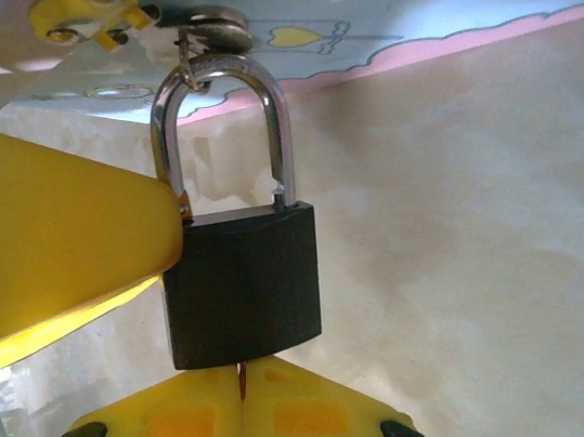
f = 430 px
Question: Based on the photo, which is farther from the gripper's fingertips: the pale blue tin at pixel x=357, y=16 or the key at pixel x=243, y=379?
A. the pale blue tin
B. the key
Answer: A.

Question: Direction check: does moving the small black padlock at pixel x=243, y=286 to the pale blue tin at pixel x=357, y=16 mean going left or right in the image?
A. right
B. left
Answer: A.

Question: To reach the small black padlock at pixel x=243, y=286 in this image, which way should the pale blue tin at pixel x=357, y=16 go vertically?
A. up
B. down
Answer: B.

